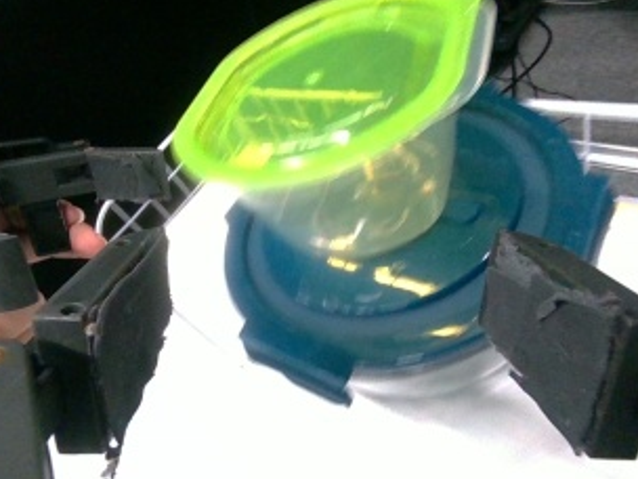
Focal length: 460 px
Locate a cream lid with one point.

I'd need a view that shows the cream lid, and this one doesn't.

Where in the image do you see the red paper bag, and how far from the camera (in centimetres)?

There isn't a red paper bag in this view.

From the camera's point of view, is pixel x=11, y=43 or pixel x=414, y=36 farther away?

pixel x=11, y=43

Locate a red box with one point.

The camera can't see the red box from here.

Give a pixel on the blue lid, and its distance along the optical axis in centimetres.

x=422, y=290, 16.9 cm

